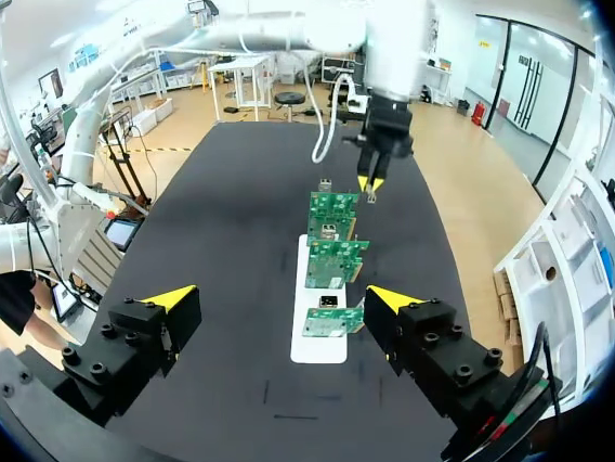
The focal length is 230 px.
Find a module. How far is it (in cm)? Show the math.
Position in the image: (335, 262)
Edge pixels: (309, 263), (362, 265)
Apparent size = sqrt((362 - 309)^2 + (265 - 263)^2) = 53 px
Physical size ≈ 6.7 cm
Depth = focal length * physical size / apparent size = 230 * 6.7 / 53 = 29.1 cm
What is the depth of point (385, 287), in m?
0.344
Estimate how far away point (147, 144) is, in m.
2.325
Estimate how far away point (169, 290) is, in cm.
34.3
